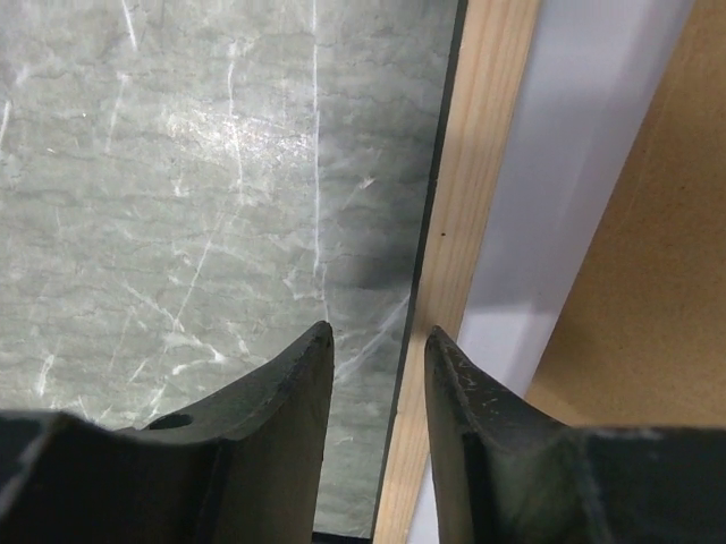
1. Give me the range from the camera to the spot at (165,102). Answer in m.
0.138 meters
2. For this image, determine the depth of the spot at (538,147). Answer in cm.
12.5 centimeters
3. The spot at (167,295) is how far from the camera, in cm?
17.6 centimeters
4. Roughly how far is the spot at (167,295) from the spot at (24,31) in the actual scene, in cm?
8.5 centimeters
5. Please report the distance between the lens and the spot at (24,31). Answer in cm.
13.1 centimeters
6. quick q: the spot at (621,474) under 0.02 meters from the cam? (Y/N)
N
